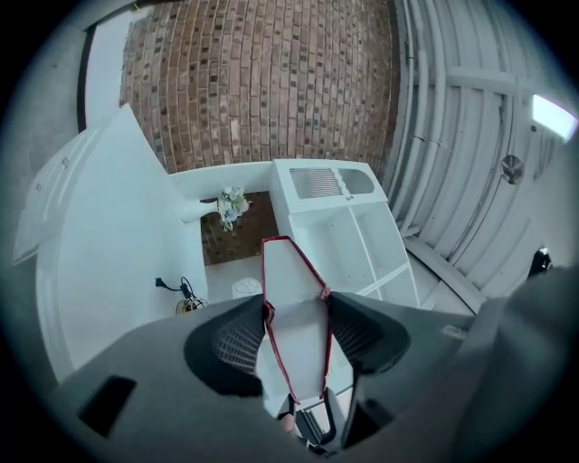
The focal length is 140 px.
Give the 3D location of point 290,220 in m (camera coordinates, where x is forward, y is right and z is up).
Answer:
(0.555, -0.006, 0.039)

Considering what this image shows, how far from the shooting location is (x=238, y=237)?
3.534 ft

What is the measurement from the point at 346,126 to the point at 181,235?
130.8cm

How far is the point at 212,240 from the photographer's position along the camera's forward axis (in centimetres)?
100.7

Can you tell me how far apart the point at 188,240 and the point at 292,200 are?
0.571m

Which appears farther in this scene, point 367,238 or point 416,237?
point 416,237

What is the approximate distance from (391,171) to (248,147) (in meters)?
1.412

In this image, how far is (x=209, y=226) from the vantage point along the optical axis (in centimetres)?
93.6

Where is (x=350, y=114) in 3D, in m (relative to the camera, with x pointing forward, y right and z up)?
(0.816, 0.447, 0.887)

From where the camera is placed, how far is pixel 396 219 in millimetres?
1275

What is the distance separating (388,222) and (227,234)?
45.42 inches

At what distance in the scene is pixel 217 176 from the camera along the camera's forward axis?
581 mm

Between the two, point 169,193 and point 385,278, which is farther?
point 385,278

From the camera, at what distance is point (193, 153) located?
2.111ft

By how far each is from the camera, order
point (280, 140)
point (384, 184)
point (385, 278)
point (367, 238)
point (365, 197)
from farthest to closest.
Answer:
point (384, 184) → point (367, 238) → point (280, 140) → point (365, 197) → point (385, 278)

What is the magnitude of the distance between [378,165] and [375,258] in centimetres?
96.2

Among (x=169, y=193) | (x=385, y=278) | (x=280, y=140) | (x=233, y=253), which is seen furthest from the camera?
(x=233, y=253)

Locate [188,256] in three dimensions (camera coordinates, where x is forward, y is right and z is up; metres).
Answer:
(0.579, -0.516, -0.134)

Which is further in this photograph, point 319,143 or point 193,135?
point 319,143

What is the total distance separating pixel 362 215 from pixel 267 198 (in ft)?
2.315

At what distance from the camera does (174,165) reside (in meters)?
0.627

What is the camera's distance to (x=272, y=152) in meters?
0.823

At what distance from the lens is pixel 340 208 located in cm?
65.4
